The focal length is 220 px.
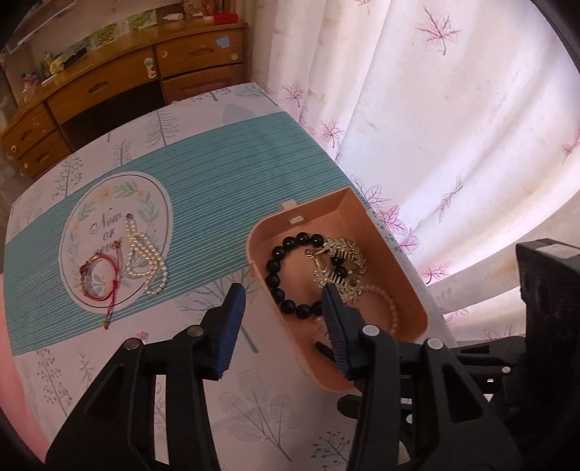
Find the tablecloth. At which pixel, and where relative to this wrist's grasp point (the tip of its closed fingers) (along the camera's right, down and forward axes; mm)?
(203, 203), offset (-99, -65, 129)

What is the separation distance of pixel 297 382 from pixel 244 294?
0.137 metres

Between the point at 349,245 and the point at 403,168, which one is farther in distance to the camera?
the point at 403,168

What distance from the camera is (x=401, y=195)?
395 millimetres

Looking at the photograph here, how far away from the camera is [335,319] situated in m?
0.090

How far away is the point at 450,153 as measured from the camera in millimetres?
261

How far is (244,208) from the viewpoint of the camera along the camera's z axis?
0.263 metres

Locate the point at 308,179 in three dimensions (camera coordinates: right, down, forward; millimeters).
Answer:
(32, -66, 294)

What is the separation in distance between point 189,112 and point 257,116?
0.422ft

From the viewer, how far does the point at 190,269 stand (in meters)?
0.221

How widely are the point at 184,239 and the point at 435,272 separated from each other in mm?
400

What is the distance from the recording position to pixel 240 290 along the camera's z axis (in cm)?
11.3

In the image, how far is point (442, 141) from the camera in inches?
10.14

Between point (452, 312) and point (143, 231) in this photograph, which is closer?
point (143, 231)

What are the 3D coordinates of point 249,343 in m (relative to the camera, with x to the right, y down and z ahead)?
(-0.034, 0.112, 0.195)

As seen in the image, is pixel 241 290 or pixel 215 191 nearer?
pixel 241 290

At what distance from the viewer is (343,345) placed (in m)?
0.074

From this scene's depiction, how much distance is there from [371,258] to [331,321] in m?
0.163
